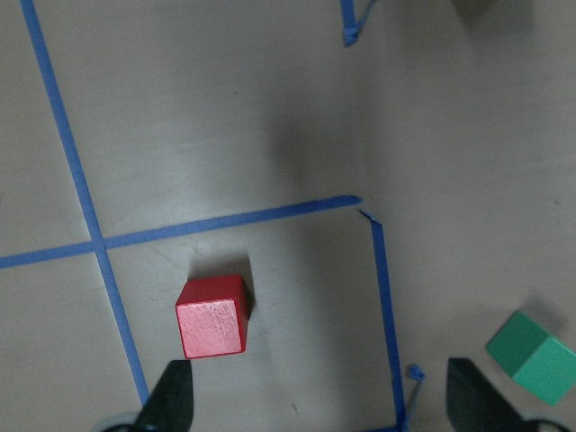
the red block side-to-side offset ... Left: 0.075 meters
axial distance tip to the red block ... 0.160 meters
